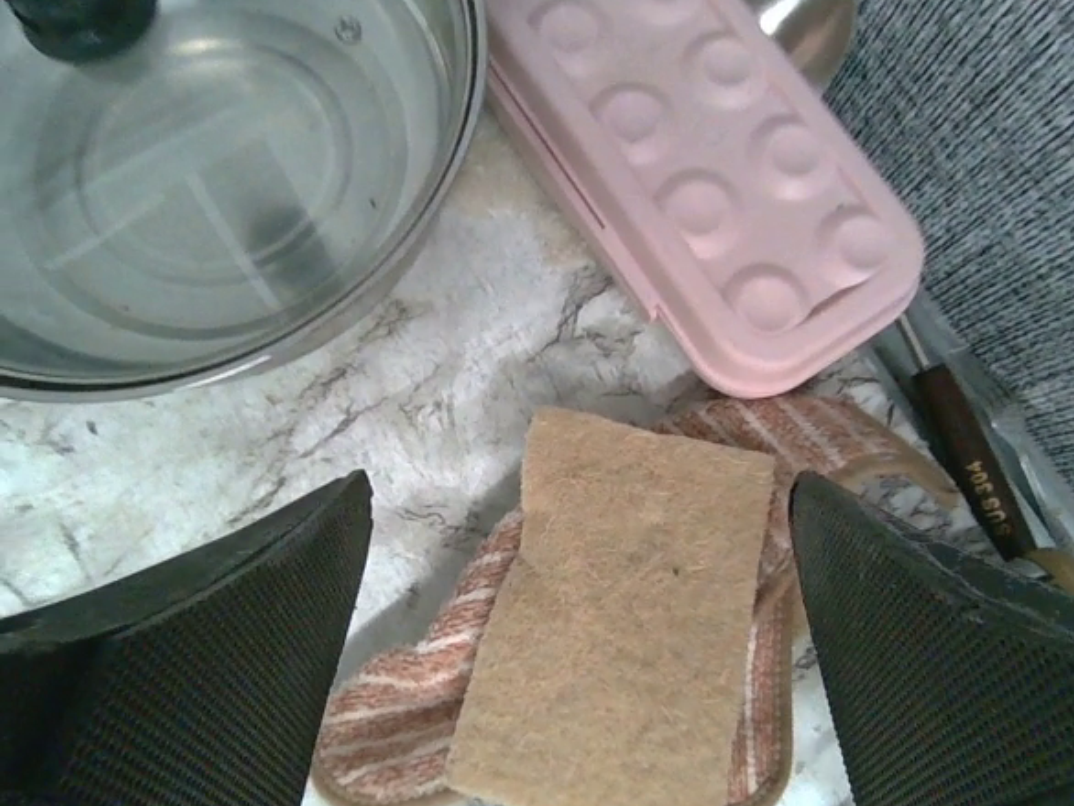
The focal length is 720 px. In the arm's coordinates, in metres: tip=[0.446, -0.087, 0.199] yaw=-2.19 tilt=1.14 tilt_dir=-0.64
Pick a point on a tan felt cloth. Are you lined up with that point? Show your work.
Tan felt cloth: pixel (596, 724)
Where the gripper would land, going straight down: (561, 546)
Offset right in the image ≈ 0.013 m
Offset up in the image ≈ -0.063 m
Image right, in the arm's axes = (cos(yaw), sin(yaw)) = (cos(-2.19), sin(-2.19)) = (-0.580, -0.814)
Image up, in the arm's axes = (-sin(yaw), cos(yaw)) = (0.814, -0.580)
Move = offset right × image right + offset up × image up = 0.013 × (-0.580, -0.814) + (-0.063) × (0.814, -0.580) = (-0.059, 0.026) m
Target = tip + move = (0.446, -0.087) + (-0.059, 0.026) = (0.387, -0.061) m
Distance to move = √((-0.059)² + 0.026²) = 0.064 m
Lined up (within 0.02 m)? 0.064 ≥ 0.02, so no
